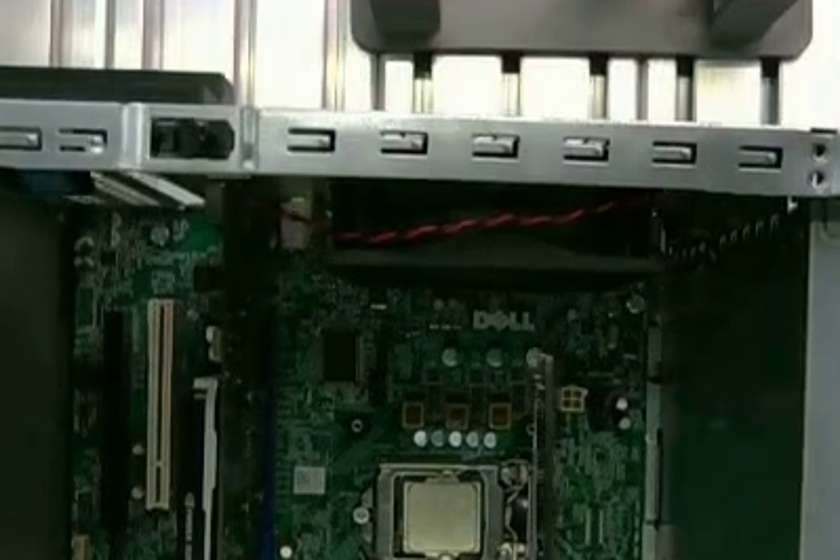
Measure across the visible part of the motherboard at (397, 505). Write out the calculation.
Real size ≈ 24.2 cm
Opposite edges: (75, 496), (643, 512)
Size in the image = √((643 − 75)² + (512 − 496)²) = 568 px
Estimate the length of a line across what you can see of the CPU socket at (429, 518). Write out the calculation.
Real size ≈ 5.5 cm
Opposite edges: (375, 518), (504, 518)
Size in the image = 504 − 375 = 129 px
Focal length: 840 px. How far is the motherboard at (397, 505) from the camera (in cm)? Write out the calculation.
Distance = focal length × real size / size in the image = 840 × 24.2 / 568 = 35.8 cm
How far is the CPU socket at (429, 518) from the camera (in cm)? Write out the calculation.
Distance = focal length × real size / size in the image = 840 × 5.5 / 129 = 35.8 cm
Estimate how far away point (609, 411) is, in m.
0.363
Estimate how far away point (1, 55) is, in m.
0.359
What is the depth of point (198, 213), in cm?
35.2
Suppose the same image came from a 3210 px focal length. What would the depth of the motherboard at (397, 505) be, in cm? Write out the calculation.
Distance = focal length × real size / size in the image = 3210 × 24.2 / 568 = 136.8 cm
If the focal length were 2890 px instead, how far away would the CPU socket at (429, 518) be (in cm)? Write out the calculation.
Distance = focal length × real size / size in the image = 2890 × 5.5 / 129 = 123.2 cm
